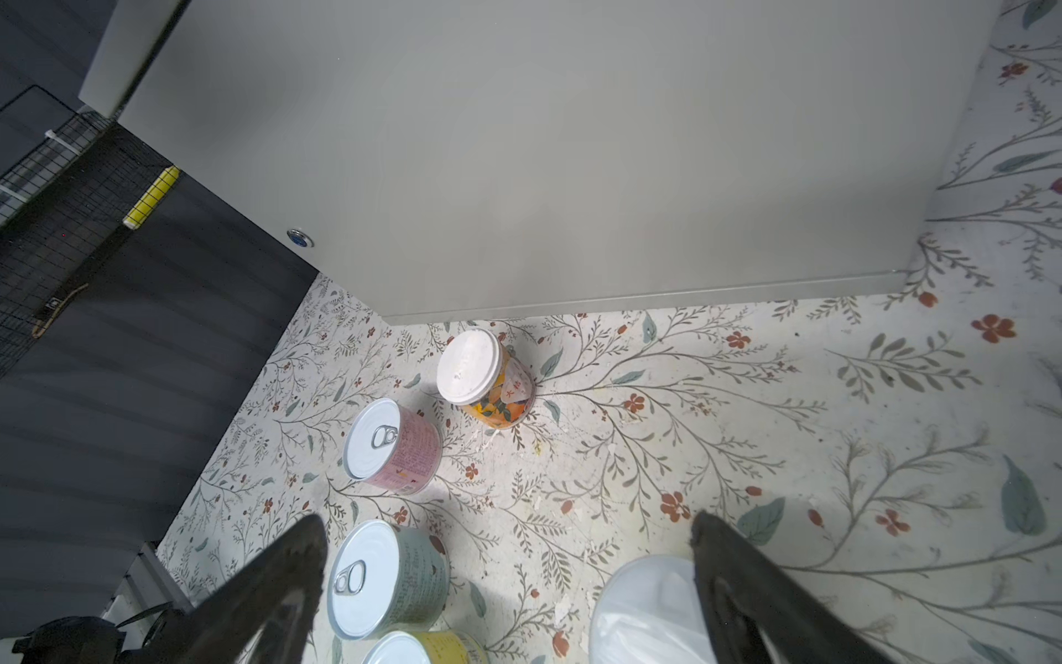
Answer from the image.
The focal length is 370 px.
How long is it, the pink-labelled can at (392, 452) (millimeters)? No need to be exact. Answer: My estimate is 95 mm.
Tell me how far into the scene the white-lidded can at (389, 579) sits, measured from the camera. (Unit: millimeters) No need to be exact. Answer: About 272 mm from the camera.
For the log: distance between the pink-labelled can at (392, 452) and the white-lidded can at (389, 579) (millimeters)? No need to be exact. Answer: Somewhere around 93 mm.
